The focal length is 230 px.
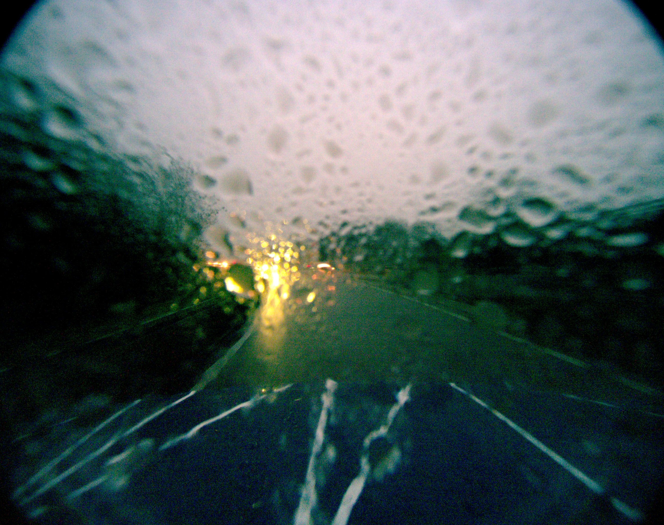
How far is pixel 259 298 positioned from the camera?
1067 centimetres

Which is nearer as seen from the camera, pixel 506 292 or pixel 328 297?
pixel 506 292

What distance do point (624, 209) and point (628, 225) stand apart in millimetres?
2844

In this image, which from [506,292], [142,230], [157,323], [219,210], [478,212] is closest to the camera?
[157,323]

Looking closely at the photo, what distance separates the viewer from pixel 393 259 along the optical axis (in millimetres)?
67297

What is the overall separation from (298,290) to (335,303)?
5.43m

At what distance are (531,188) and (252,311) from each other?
4335 cm

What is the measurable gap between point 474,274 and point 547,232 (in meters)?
42.4

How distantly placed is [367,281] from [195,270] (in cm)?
1852

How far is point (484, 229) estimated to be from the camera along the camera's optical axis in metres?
36.2

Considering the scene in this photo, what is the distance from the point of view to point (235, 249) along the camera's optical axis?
9.35 metres

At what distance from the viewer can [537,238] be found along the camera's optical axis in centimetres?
3709

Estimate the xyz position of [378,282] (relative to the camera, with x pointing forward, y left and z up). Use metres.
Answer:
(13.16, -2.57, -0.96)

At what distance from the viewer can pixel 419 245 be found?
5549 cm

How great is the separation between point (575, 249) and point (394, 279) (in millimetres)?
34688

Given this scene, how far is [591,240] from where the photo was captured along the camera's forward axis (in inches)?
1231

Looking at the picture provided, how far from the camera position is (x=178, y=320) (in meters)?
5.60

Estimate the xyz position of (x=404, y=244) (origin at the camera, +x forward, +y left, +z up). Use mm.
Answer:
(62710, -19155, 5422)

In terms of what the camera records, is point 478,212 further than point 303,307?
Yes

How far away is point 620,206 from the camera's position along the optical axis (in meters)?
25.5

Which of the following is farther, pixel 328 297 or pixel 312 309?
pixel 328 297

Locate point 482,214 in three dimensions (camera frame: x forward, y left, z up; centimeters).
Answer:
(3727, -2389, 814)

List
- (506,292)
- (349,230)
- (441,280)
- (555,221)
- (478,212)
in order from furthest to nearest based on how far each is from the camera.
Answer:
1. (349,230)
2. (478,212)
3. (555,221)
4. (441,280)
5. (506,292)
